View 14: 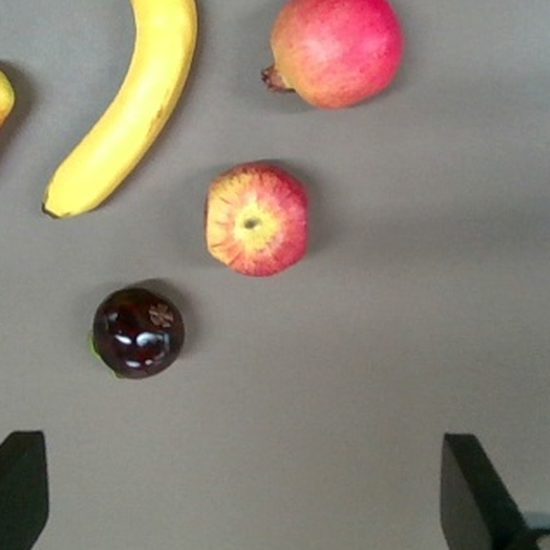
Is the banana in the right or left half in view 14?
left
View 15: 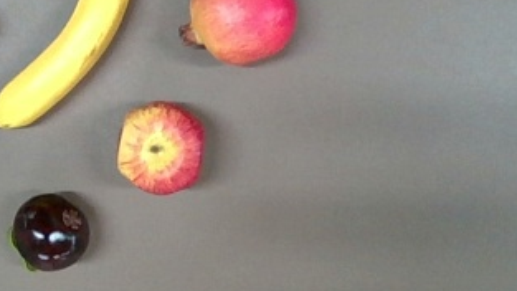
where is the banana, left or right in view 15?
left
